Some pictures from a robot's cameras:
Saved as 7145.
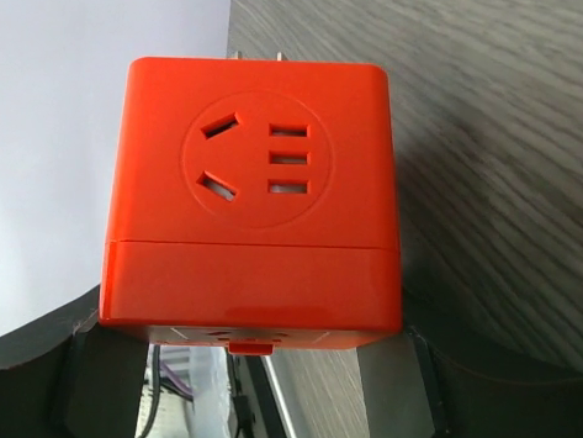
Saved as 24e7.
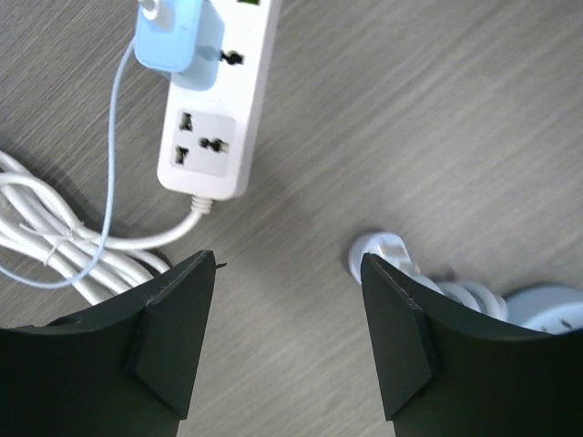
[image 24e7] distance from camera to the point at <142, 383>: 7.8 cm.
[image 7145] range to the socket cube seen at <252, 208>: 9.6 cm.
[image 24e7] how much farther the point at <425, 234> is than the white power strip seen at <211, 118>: 3.2 cm.
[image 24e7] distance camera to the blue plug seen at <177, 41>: 15.8 cm.
